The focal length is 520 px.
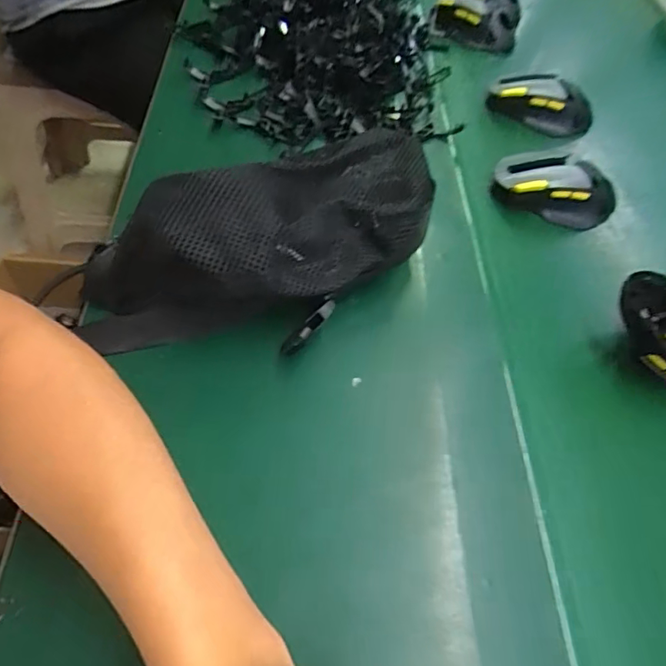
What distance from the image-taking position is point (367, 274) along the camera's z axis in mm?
375

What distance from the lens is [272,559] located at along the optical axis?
29.0 centimetres

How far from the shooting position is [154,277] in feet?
1.14

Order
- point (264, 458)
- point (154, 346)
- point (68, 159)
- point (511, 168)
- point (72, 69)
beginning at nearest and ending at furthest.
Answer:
1. point (264, 458)
2. point (154, 346)
3. point (511, 168)
4. point (72, 69)
5. point (68, 159)

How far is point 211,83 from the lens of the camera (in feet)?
1.75

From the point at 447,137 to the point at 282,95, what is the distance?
16.9 cm

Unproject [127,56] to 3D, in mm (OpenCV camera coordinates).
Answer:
(-313, -421, 793)

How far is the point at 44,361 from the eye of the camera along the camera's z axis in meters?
0.26

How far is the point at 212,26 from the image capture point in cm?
59.3

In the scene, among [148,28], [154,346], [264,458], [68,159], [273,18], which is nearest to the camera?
[264,458]

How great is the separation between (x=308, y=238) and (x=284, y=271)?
0.03m

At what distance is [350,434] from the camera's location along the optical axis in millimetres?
333

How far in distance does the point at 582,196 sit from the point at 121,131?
46.80 inches

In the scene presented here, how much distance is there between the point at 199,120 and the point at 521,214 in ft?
1.05

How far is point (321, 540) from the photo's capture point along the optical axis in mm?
297

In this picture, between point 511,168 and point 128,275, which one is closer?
point 128,275

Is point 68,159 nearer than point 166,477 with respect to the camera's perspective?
No

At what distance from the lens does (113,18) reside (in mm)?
780

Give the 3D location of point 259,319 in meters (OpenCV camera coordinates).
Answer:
(-0.050, -0.009, 0.354)

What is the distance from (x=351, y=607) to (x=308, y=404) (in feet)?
0.40

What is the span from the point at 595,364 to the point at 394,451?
0.617 ft

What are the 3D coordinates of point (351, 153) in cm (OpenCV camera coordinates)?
(1.3, -13.3, 38.7)

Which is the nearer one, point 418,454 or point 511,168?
point 418,454
